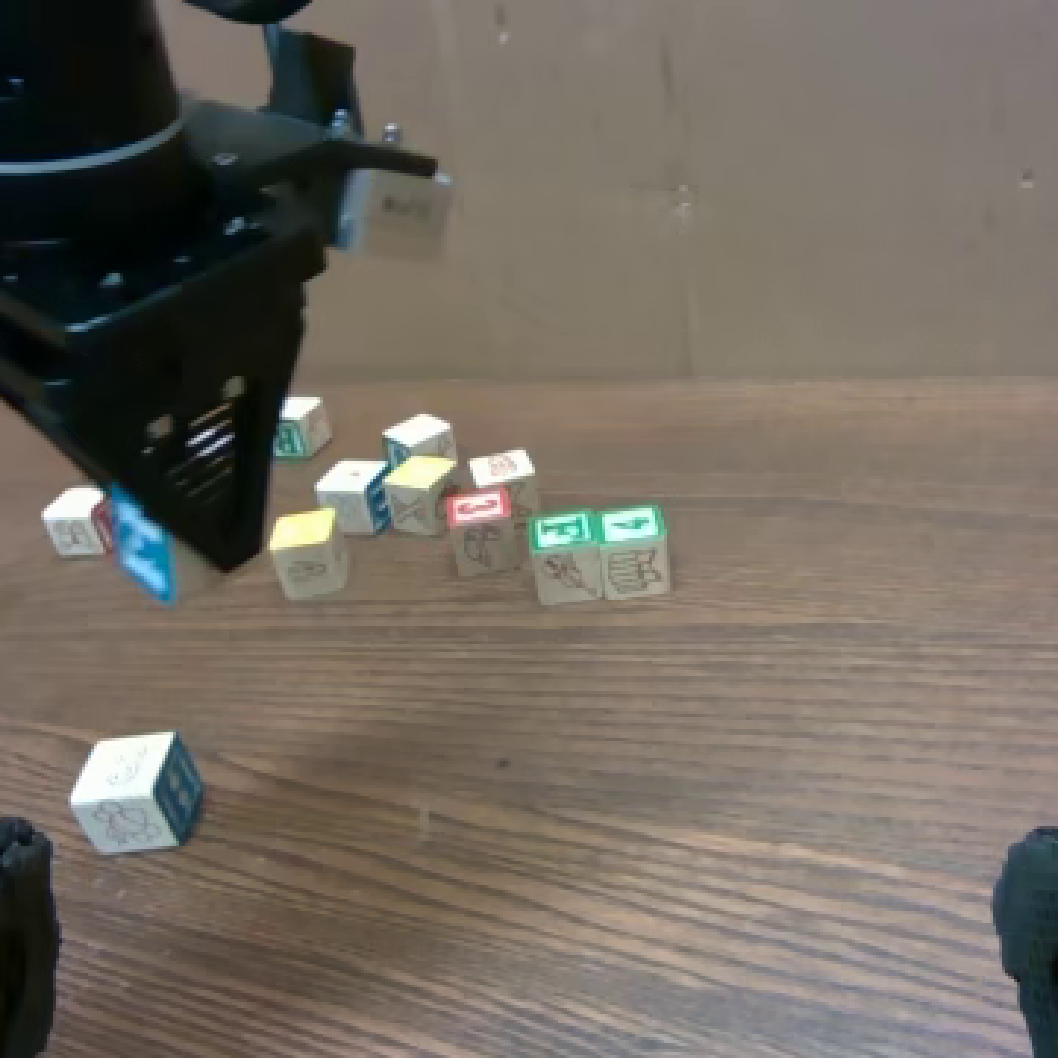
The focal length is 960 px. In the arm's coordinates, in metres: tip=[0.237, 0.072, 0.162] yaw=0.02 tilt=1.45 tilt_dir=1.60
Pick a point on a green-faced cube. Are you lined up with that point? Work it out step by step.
Green-faced cube: pixel (568, 562)
Spot straight below the gripper: below the picture
Offset right in the picture ≈ -0.015 m
Offset up in the picture ≈ 0.293 m
Picture right, in the arm's axes = (cos(yaw), sin(yaw)) = (cos(0.02), sin(0.02)) = (1.000, 0.020)
Picture up, in the arm's axes = (-sin(yaw), cos(yaw)) = (-0.020, 1.000)
Move = offset right × picture right + offset up × picture up = -0.015 × (1.000, 0.020) + 0.293 × (-0.020, 1.000) = (-0.021, 0.293) m
New position = tip + move = (0.237, 0.072) + (-0.021, 0.293) = (0.216, 0.365) m
Length of the move = √((-0.021)² + 0.293²) = 0.294 m
Lined up (within 0.02 m)? 0.294 ≥ 0.02, so no
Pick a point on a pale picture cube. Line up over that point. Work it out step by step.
Pale picture cube: pixel (136, 794)
Spot straight below the gripper: below the picture
Offset right in the picture ≈ -0.165 m
Offset up in the picture ≈ 0.167 m
Picture right, in the arm's axes = (cos(yaw), sin(yaw)) = (cos(0.02), sin(0.02)) = (1.000, 0.020)
Picture up, in the arm's axes = (-sin(yaw), cos(yaw)) = (-0.020, 1.000)
Move = offset right × picture right + offset up × picture up = -0.165 × (1.000, 0.020) + 0.167 × (-0.020, 1.000) = (-0.168, 0.164) m
New position = tip + move = (0.237, 0.072) + (-0.168, 0.164) = (0.069, 0.236) m
Length of the move = √((-0.168)² + 0.164²) = 0.235 m
Already lined up (within 0.02 m)? 0.235 ≥ 0.02, so no
